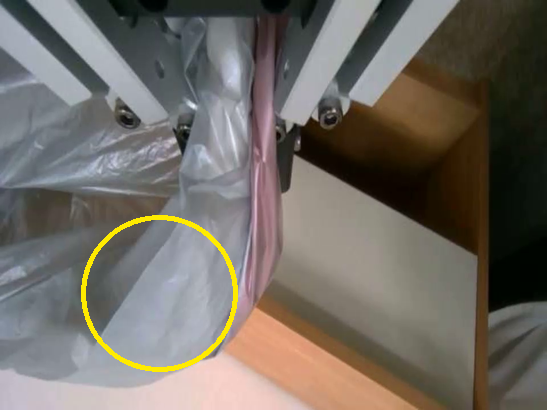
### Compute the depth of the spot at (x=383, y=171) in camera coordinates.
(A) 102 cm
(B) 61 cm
B

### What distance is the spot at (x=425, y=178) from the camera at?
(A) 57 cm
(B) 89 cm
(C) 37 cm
A

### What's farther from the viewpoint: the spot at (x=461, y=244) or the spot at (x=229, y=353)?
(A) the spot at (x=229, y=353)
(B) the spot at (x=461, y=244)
A

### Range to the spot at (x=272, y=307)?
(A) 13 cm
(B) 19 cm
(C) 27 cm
C

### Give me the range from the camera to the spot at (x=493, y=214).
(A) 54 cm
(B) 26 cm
A

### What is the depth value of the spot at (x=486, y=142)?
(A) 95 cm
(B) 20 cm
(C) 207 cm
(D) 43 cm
D

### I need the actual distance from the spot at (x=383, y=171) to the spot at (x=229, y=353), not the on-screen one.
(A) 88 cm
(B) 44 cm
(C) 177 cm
B

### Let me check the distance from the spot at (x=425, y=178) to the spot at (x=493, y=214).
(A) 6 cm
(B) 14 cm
B

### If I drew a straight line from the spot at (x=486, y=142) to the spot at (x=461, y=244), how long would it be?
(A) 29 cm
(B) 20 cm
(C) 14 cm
C

